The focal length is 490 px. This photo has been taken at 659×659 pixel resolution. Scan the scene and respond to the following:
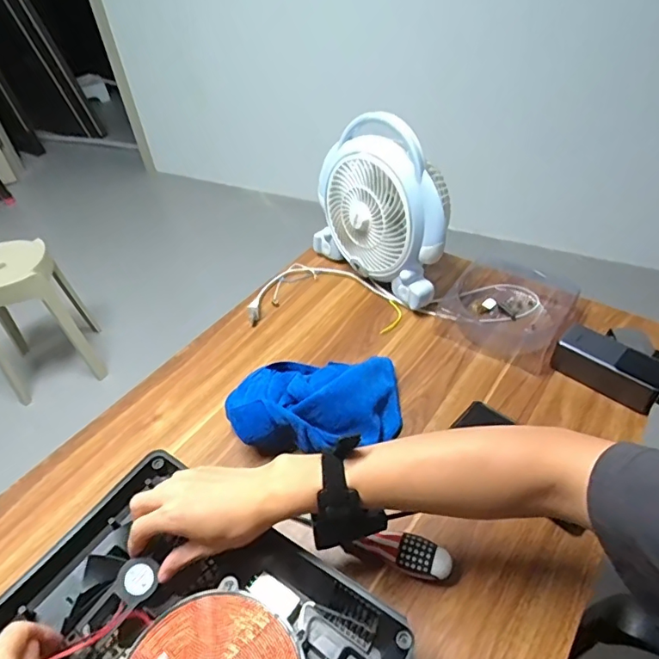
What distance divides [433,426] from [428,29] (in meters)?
0.907

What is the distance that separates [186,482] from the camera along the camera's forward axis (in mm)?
444

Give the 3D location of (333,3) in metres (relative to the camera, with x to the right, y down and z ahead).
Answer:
(0.011, -0.912, 1.376)

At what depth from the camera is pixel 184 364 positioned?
72.1cm

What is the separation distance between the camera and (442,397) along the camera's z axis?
0.653 meters

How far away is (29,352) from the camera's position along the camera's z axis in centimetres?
182.3

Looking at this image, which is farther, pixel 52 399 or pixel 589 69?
pixel 52 399

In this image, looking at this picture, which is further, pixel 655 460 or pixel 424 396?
pixel 424 396

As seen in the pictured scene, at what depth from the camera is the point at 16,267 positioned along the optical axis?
1466mm

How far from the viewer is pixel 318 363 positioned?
0.722m

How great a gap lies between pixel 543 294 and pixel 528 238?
1.448 meters

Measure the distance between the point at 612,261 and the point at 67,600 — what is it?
2.069 m

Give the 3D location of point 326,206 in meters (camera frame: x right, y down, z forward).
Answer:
(-0.005, -0.212, 0.852)

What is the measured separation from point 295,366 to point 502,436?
32.8cm

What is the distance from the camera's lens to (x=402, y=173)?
0.700m

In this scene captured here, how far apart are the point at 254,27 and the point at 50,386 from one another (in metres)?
1.461

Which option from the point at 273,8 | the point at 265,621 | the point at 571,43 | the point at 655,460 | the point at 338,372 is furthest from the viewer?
the point at 273,8

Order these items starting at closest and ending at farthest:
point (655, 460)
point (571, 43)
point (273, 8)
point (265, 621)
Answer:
1. point (655, 460)
2. point (265, 621)
3. point (571, 43)
4. point (273, 8)

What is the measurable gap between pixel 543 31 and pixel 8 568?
100.7cm

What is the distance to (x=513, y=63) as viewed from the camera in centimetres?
90.6

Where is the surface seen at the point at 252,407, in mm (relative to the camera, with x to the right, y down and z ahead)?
(-90, 91, 574)

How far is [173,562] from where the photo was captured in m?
0.444
